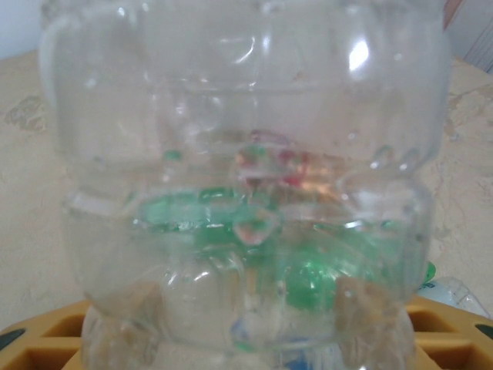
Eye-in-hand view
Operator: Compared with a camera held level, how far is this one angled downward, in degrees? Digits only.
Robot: 56
